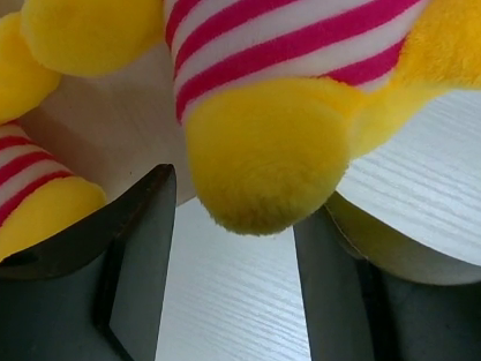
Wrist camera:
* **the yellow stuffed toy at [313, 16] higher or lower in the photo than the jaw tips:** higher
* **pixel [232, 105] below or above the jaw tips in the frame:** above
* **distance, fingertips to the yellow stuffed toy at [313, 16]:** 3 in
